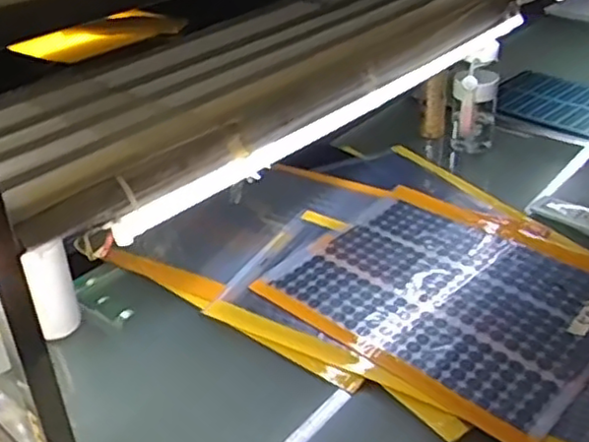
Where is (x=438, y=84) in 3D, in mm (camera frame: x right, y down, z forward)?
(291, -278, 1381)

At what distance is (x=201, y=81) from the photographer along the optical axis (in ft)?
2.98

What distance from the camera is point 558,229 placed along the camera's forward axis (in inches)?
43.93

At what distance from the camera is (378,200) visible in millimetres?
1216

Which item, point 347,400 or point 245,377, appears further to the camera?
point 245,377

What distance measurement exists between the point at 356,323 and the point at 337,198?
13.32 inches

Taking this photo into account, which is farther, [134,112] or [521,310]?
[521,310]

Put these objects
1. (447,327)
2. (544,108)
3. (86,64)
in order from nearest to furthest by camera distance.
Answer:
(447,327), (544,108), (86,64)

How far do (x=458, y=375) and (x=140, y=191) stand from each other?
17.82 inches

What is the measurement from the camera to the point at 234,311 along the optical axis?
38.59 inches

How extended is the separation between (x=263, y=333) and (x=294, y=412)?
19.4 centimetres

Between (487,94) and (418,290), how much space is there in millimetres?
499

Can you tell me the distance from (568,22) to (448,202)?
1.18 m

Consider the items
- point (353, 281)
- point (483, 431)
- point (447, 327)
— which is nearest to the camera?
point (483, 431)

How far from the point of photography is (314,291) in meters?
1.00

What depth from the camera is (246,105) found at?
2.643 feet

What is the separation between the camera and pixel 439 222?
45.21 inches

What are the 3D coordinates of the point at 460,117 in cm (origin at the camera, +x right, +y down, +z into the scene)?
(33.5, -21.1, 138.9)

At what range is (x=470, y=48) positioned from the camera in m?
1.25

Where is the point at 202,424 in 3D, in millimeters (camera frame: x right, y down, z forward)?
(-142, 311, 1062)

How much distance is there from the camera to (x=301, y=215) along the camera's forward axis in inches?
46.62

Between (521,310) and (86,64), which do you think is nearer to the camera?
(521,310)

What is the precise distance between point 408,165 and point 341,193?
0.601 feet
